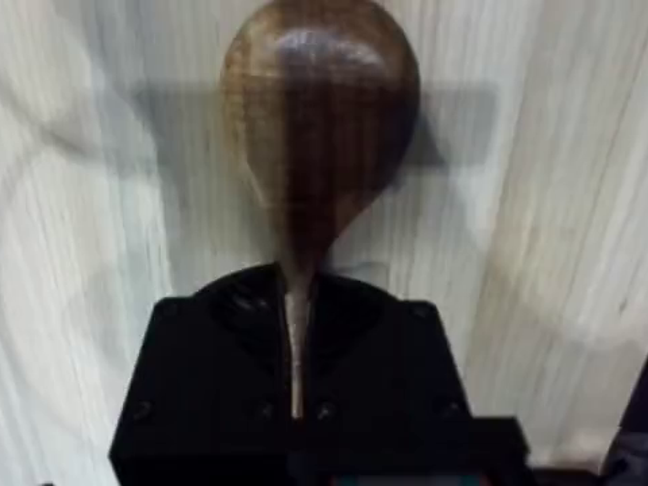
From where the camera sits, does the surface at x=45, y=392 lie nearer than the surface at x=153, y=64?
No.
How much is the distance from the surface at x=45, y=392 to the surface at x=18, y=242 (cm)? Round it. Answer in a sentence.
The distance of the surface at x=45, y=392 from the surface at x=18, y=242 is about 8 centimeters.
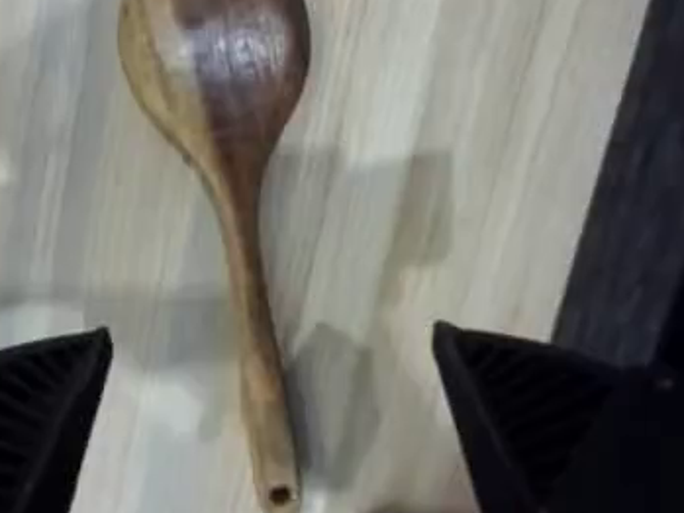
From where the camera sits, does the wooden spoon @ x=224, y=171 lie nearer than the surface at x=632, y=280?
Yes.
How much is the distance from the wooden spoon @ x=224, y=171 to the surface at x=408, y=214 (cm)? Round it. Answer in a sentence.
The distance of the wooden spoon @ x=224, y=171 from the surface at x=408, y=214 is about 8 centimeters.
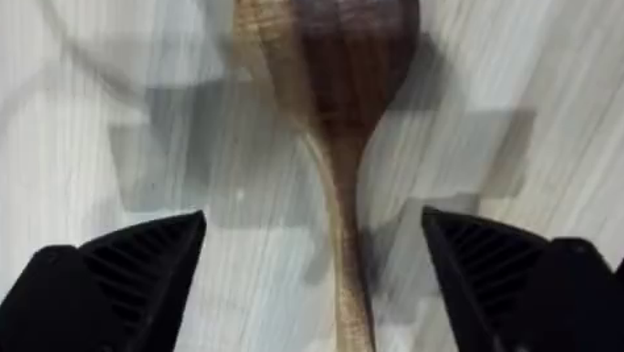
How much is the distance from the surface at x=5, y=27 to the wooden spoon @ x=333, y=108 (cm)? Round it. Answer in a sentence.
The distance of the surface at x=5, y=27 from the wooden spoon @ x=333, y=108 is about 13 centimeters.
